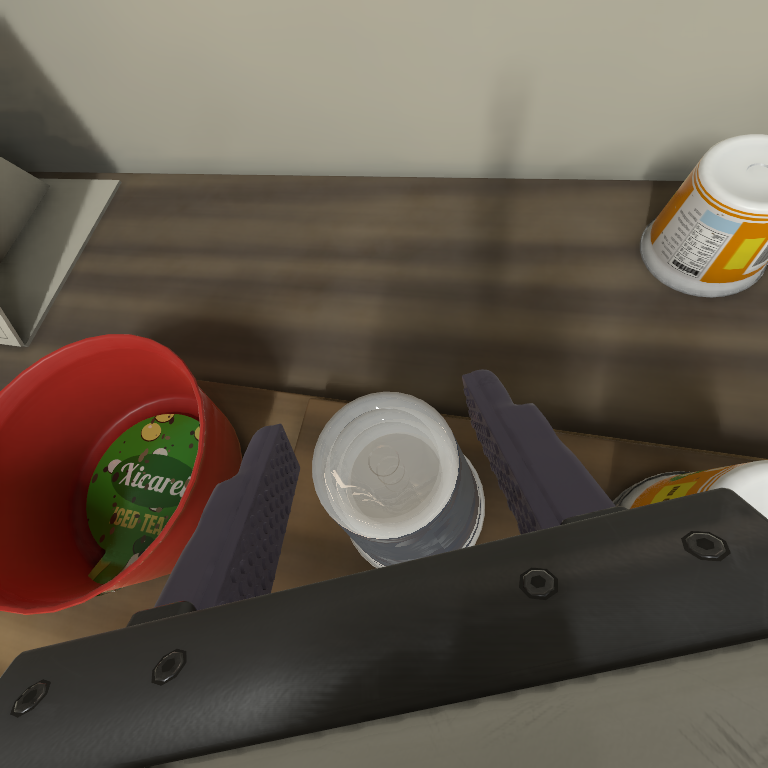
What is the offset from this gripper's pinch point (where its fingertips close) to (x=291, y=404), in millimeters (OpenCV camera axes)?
(-61, 0, 141)

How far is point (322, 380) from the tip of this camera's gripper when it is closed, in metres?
0.165

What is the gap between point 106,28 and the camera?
1.107 feet

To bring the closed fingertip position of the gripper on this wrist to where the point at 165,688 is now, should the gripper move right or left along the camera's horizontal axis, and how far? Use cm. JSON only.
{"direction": "left", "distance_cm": 2.6}

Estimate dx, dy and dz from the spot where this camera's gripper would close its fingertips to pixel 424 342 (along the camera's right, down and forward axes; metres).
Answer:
(0.031, -0.043, 0.157)

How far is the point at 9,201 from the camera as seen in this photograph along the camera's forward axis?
1.365 ft

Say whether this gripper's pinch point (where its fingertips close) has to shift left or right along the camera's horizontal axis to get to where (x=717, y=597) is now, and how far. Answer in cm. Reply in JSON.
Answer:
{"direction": "right", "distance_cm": 3.9}

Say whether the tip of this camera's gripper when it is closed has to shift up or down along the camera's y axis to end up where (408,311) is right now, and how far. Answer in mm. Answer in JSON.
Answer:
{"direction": "up", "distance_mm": 68}

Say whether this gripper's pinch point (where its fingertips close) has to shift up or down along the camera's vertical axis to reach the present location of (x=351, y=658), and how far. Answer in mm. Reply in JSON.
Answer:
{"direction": "down", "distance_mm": 20}

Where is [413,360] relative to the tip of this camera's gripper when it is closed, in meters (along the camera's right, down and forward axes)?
(0.023, -0.030, 0.153)

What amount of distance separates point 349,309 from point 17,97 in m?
0.403

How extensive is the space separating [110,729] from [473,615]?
0.152 ft

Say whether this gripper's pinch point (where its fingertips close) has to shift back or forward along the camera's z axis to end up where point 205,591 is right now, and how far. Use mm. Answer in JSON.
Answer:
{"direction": "back", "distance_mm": 65}

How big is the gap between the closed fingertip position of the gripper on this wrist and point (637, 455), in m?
0.157

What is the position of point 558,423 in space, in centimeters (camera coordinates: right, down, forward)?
(11.0, 2.5, 27.1)

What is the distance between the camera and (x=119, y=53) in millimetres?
354

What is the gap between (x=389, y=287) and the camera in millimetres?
333

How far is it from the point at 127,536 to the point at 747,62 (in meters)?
0.493

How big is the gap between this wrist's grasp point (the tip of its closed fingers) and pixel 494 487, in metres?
0.110

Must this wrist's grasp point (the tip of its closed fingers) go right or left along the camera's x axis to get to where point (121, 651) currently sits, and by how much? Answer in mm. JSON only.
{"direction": "left", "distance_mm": 36}
